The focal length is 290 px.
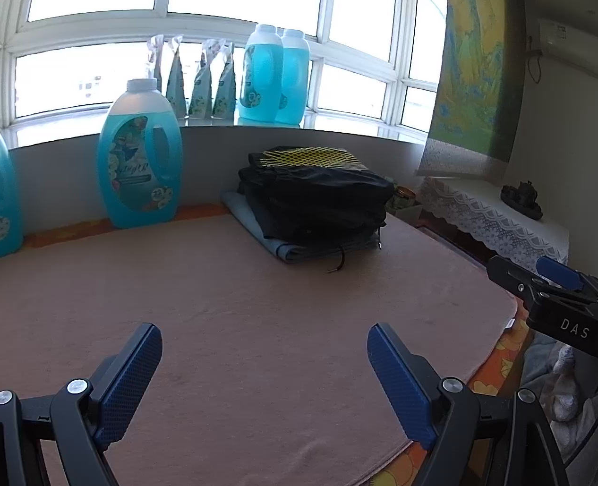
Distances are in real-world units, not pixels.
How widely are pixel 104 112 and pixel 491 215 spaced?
1593mm

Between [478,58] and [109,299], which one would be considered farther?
[478,58]

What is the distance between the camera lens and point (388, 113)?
1921mm

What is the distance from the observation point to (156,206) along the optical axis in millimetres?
502

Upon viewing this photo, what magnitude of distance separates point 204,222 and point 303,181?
0.230m

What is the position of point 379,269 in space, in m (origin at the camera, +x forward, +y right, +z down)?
(0.505, 0.144, 0.047)

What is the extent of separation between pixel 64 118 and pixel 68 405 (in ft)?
4.284

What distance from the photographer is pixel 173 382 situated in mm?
238

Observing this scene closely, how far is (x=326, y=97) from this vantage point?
1.613 metres

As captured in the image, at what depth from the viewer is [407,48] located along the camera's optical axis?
5.413ft

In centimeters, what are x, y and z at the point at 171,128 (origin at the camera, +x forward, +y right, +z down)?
(46.7, -22.9, -21.3)

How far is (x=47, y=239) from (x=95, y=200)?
0.132 m

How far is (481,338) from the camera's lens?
369mm

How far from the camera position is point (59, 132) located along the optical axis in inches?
18.25

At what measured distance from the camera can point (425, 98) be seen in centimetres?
172.0

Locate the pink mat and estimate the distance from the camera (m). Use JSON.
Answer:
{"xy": [223, 311], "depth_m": 0.346}

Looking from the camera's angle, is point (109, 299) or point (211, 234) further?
point (211, 234)

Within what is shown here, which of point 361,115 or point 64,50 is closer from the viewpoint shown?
point 64,50
